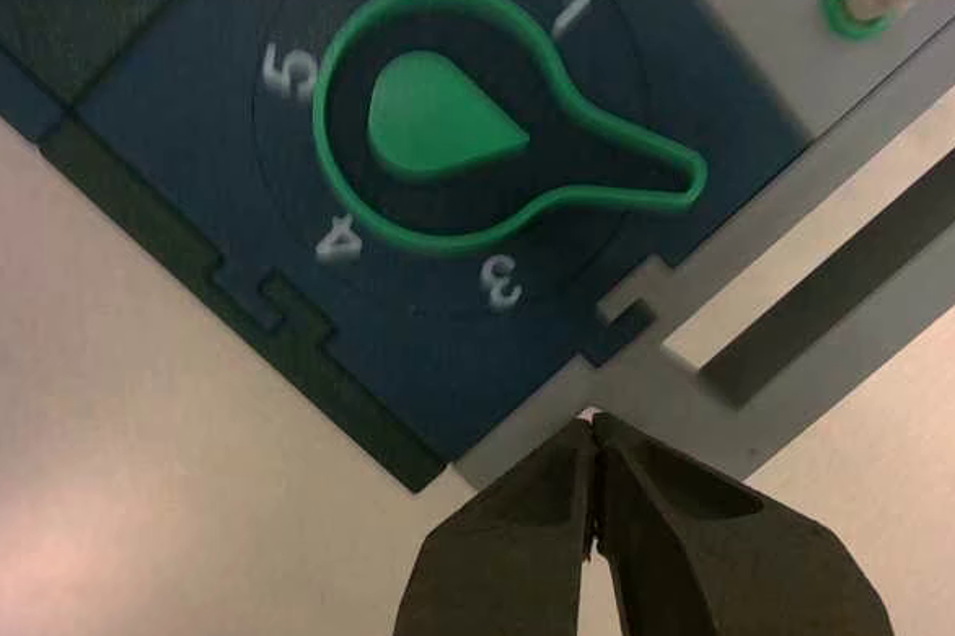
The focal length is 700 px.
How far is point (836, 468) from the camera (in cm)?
25.2
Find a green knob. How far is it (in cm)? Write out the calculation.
Pixel: (468, 124)
Endpoints: (378, 76), (472, 167)
Apparent size = sqrt((472 - 378)^2 + (167 - 76)^2) = 131 px
Physical size: about 2.4 cm
Distance = focal length * physical size / apparent size = 700 * 2.4 / 131 = 12.8 cm
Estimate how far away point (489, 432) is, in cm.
15.1
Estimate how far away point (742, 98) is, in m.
0.134
